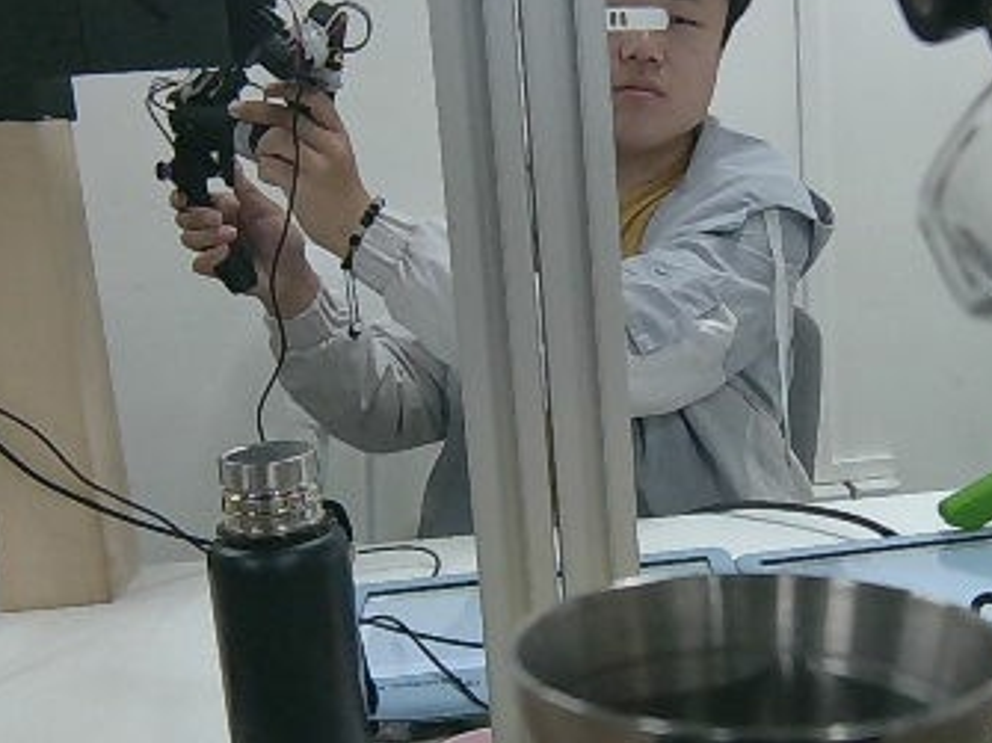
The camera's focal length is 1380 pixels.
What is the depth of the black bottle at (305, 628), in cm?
67.0
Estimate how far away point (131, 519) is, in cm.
115.8
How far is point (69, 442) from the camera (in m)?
1.119
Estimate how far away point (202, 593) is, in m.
1.158
